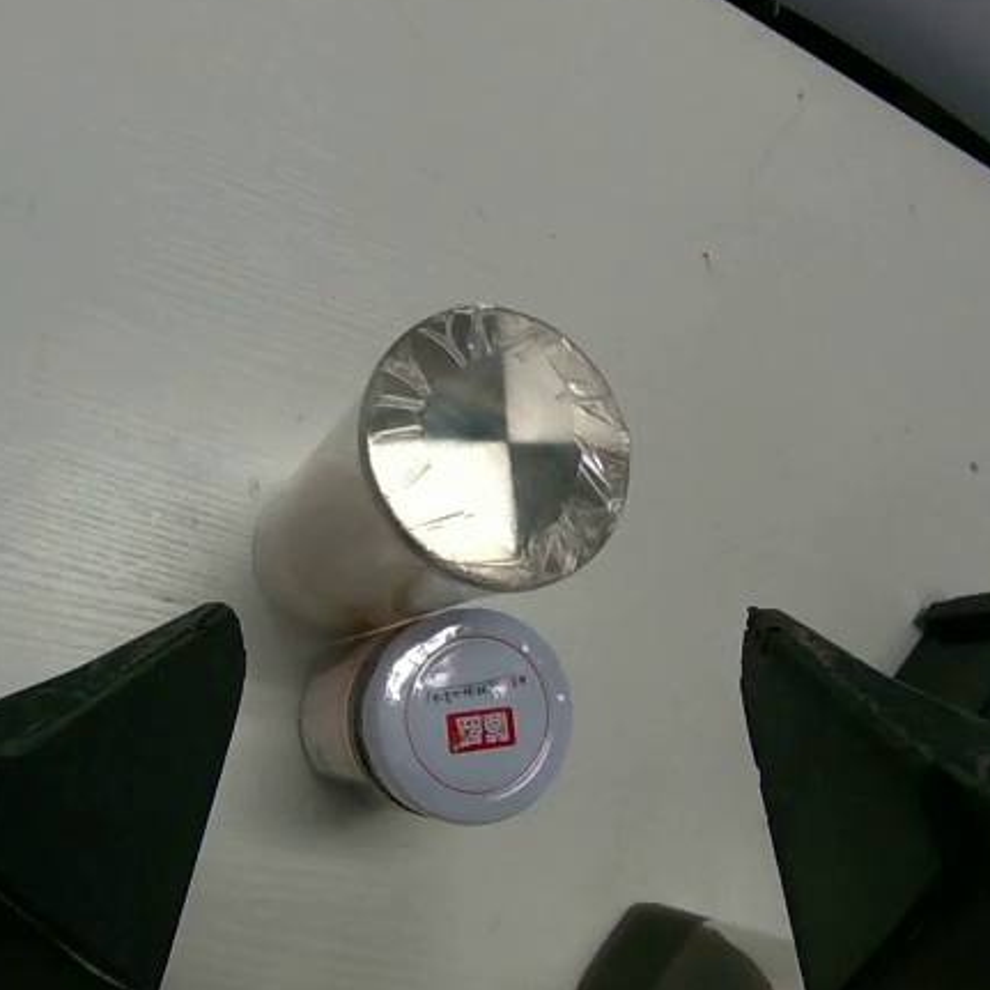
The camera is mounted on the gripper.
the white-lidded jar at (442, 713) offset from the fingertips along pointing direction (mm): 37
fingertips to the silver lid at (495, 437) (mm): 71
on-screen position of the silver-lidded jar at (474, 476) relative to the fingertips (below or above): above
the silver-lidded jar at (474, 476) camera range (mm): 206
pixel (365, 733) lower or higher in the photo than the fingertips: lower
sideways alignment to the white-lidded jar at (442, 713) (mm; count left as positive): +17
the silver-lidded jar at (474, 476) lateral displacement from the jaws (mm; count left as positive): +6
